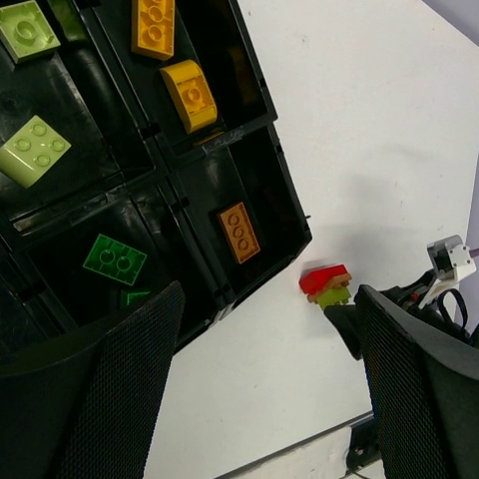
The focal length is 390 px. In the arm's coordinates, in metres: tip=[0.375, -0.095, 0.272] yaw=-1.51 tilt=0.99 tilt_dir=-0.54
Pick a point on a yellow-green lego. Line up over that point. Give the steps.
Yellow-green lego: pixel (37, 147)
Spot straight below the gripper: (89, 233)
Gap right in the picture ≈ -0.040 m
Gap up in the picture ≈ 0.070 m
Picture right, in the arm's axes = (cos(yaw), sin(yaw)) = (cos(-1.51), sin(-1.51)) = (0.061, -0.998)
Picture up, in the arm's axes = (-sin(yaw), cos(yaw)) = (0.998, 0.061)
Move = gap right · picture right + gap up · picture up = -0.040 · (0.061, -0.998) + 0.070 · (0.998, 0.061) = (0.067, 0.044) m
Target = tip + move = (0.375, -0.095) + (0.067, 0.044) = (0.442, -0.051) m
Length of the move = √(0.067² + 0.044²) = 0.080 m
Already lined up (within 0.02 m)? 0.080 ≥ 0.02, so no
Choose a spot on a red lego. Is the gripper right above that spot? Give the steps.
Red lego: pixel (314, 281)
Spot straight below the gripper: (89, 233)
Gap right in the picture ≈ 0.270 m
Gap up in the picture ≈ -0.078 m
Picture right, in the arm's axes = (cos(yaw), sin(yaw)) = (cos(-1.51), sin(-1.51)) = (0.061, -0.998)
Picture up, in the arm's axes = (-sin(yaw), cos(yaw)) = (0.998, 0.061)
Move = gap right · picture right + gap up · picture up = 0.270 · (0.061, -0.998) + (-0.078) · (0.998, 0.061) = (-0.061, -0.274) m
Target = tip + move = (0.375, -0.095) + (-0.061, -0.274) = (0.314, -0.369) m
Length of the move = √((-0.061)² + (-0.274)²) = 0.281 m
Lined up (within 0.02 m)? 0.281 ≥ 0.02, so no
